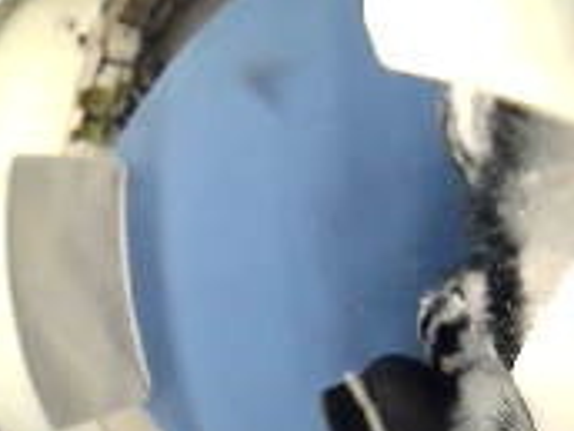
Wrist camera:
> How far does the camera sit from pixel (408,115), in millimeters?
Pixel (408,115) sits about 93 mm away.
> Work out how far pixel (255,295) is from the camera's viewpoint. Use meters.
0.141 m, roughly.
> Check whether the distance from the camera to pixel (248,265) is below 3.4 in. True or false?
False
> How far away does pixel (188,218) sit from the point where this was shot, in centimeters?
Close to 18.7 cm.
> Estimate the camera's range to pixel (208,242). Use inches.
I'd estimate 6.7 in.
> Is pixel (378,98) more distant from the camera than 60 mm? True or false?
True
